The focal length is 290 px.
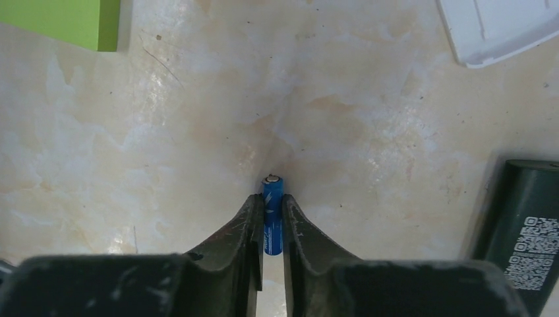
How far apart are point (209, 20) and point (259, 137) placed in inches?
2.23

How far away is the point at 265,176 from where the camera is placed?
0.484 ft

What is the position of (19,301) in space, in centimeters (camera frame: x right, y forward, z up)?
(-2.9, 3.1, -1.5)

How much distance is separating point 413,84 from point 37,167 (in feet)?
0.660

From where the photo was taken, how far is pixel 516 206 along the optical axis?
0.414ft

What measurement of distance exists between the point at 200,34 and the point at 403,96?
0.314ft

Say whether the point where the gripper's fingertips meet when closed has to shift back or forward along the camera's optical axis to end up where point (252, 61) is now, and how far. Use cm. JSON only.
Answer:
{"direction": "back", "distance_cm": 2.0}

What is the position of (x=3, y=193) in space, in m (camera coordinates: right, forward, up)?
(-0.162, 0.166, -0.020)

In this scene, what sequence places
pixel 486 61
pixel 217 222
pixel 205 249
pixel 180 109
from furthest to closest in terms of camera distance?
1. pixel 217 222
2. pixel 180 109
3. pixel 486 61
4. pixel 205 249

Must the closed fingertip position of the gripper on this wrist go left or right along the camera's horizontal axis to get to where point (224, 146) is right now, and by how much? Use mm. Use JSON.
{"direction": "left", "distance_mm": 24}

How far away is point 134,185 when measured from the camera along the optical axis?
156mm

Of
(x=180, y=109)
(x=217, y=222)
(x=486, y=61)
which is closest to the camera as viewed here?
(x=486, y=61)

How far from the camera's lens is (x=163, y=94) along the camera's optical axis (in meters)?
0.138

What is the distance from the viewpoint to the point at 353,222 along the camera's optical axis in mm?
152

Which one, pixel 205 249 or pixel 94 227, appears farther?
pixel 94 227

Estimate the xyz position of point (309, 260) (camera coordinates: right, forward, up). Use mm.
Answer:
(7, 69, -24)

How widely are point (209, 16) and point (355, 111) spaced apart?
7.8cm

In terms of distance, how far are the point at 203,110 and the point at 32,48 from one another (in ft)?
0.285

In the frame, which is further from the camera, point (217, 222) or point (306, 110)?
point (217, 222)

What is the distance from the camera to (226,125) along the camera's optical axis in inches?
5.51

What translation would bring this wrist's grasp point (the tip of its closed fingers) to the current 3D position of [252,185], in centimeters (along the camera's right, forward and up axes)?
(-1.0, 0.1, 0.7)

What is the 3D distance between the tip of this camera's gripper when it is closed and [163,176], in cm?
6.0

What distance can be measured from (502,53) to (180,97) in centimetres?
14.3

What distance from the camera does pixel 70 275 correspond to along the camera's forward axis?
0.032 metres

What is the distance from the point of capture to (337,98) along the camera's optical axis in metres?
0.131

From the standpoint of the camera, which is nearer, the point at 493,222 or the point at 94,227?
the point at 493,222

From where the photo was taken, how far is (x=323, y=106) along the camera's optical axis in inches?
5.23
